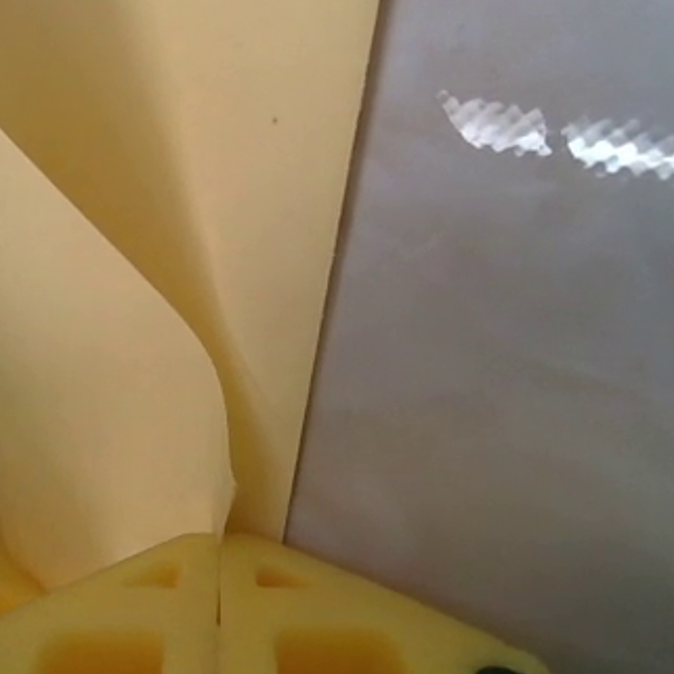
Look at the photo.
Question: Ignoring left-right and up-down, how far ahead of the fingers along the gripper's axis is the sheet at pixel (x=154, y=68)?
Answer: 18 millimeters.

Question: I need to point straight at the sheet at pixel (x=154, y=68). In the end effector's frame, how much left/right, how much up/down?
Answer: 7 millimeters left / 53 millimeters up.

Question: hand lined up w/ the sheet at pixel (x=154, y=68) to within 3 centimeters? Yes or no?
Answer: No.

